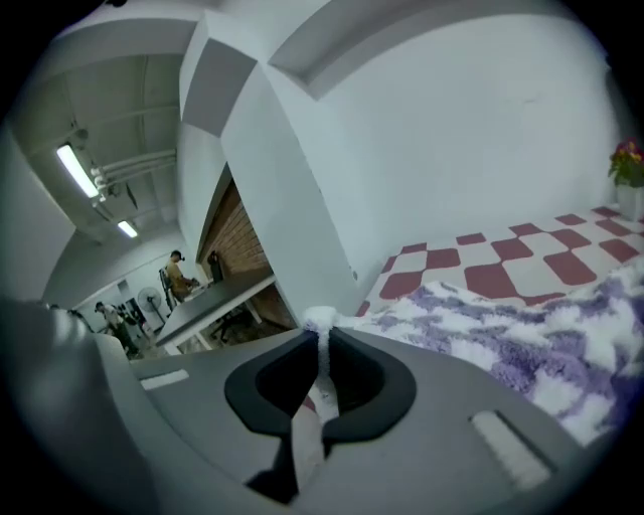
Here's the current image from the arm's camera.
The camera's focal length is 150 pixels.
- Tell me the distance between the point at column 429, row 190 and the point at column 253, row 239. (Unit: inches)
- 44.2 inches
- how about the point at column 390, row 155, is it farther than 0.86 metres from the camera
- No
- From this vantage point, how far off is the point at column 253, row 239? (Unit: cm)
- 109.7 centimetres
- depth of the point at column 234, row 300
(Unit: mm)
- 741 millimetres
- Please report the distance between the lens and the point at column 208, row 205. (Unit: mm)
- 1092 millimetres
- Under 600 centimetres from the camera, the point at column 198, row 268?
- Yes
